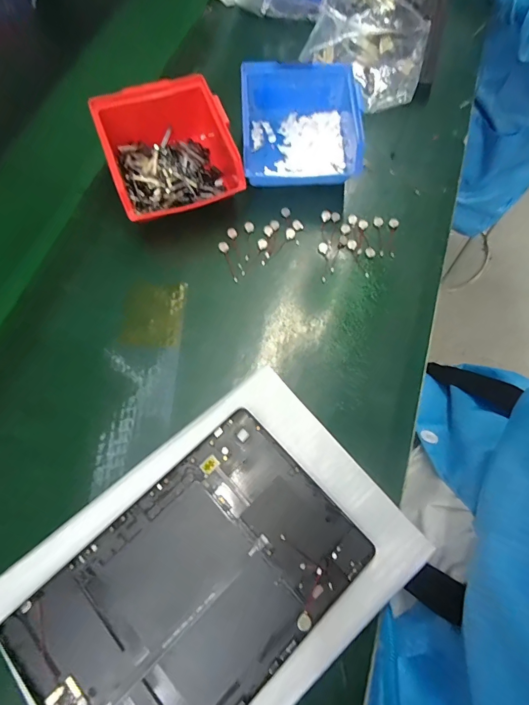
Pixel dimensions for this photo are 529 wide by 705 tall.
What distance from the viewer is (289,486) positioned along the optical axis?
0.317 metres

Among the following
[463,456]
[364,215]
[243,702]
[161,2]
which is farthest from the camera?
[161,2]

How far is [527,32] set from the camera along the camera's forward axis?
20.39 inches

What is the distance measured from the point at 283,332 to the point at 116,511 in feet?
0.687

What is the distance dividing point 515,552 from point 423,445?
22.1 cm

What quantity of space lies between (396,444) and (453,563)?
0.364ft

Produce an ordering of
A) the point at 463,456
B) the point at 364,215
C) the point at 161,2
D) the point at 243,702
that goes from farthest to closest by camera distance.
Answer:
the point at 161,2, the point at 364,215, the point at 463,456, the point at 243,702

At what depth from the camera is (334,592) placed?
0.951ft

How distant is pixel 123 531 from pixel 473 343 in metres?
1.208

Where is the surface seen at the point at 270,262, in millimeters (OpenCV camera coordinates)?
(6, -93, 399)

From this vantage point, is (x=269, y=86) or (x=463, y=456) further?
(x=269, y=86)

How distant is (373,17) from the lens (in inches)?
19.94

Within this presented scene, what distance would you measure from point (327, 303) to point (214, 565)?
0.250 metres

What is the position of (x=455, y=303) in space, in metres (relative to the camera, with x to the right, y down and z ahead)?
(0.623, -0.161, 1.257)

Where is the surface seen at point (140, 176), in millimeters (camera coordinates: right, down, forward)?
(-133, -189, 413)

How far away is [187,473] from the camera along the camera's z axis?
0.317 meters

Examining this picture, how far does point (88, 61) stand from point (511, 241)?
1.234m

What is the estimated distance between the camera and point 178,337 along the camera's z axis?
1.204 ft

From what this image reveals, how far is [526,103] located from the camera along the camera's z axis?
660 millimetres

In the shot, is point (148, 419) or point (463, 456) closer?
point (148, 419)

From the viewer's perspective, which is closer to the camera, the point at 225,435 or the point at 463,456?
the point at 225,435

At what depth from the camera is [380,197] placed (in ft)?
1.422

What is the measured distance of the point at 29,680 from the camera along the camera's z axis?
26.6cm
